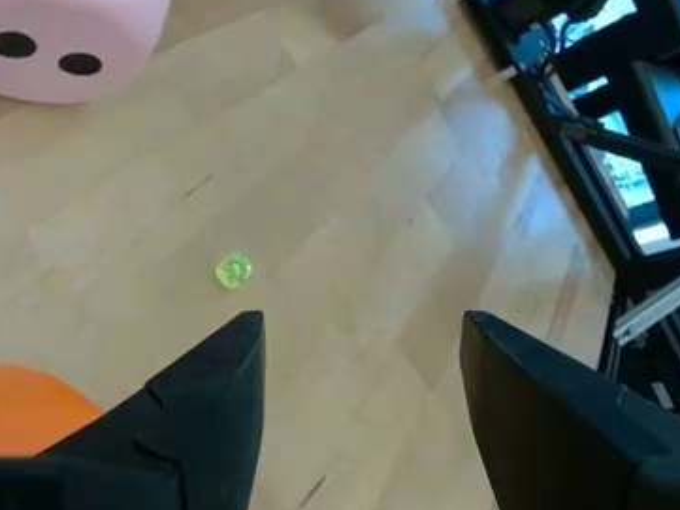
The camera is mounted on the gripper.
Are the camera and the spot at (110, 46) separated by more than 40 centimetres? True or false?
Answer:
false
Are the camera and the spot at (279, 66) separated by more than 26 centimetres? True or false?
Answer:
true
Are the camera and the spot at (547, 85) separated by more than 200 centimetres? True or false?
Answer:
false
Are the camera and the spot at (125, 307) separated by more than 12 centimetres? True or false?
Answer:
true
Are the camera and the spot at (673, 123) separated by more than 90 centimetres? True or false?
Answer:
true
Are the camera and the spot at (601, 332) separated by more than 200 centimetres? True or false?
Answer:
false
